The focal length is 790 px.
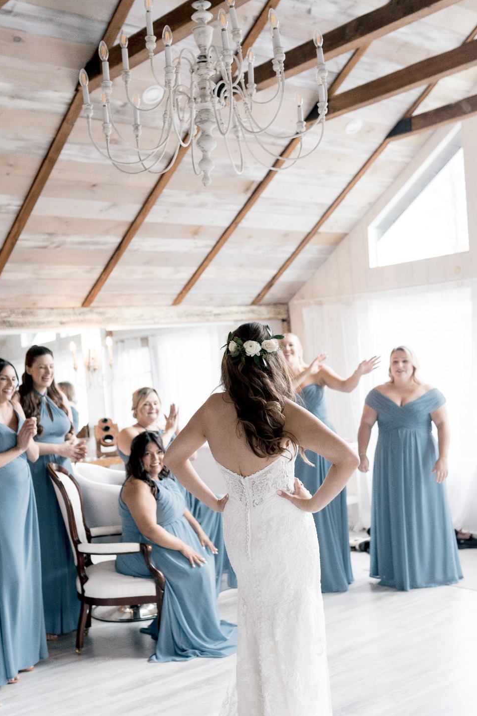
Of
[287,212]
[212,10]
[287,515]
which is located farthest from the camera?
[287,212]

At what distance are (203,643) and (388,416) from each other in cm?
197

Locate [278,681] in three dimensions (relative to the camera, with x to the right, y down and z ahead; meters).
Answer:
(0.12, 1.01, 2.46)

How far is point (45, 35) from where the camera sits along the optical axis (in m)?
4.33

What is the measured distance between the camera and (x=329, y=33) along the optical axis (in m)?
4.48

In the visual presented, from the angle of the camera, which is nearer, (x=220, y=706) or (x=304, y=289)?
(x=220, y=706)

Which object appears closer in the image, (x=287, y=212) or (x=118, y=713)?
(x=118, y=713)

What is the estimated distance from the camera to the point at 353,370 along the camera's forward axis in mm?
7034

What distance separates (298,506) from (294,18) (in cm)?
371

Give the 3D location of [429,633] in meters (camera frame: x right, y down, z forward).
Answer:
(1.01, 1.45, 4.16)

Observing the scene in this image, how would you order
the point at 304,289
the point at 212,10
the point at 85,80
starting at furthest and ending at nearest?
1. the point at 304,289
2. the point at 212,10
3. the point at 85,80

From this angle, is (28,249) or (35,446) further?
(28,249)

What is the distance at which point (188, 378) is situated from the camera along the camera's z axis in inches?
286

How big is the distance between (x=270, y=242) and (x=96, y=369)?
1.82 meters

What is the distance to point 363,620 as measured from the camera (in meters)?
4.45

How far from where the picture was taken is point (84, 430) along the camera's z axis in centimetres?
651

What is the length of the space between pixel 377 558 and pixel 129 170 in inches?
121

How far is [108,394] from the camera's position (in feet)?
21.8

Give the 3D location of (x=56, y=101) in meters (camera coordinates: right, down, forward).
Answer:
(-1.07, -1.51, 4.63)

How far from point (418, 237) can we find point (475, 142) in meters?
0.92

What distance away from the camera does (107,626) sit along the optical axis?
4.66m

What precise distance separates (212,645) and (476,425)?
3.08 metres

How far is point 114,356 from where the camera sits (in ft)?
21.7
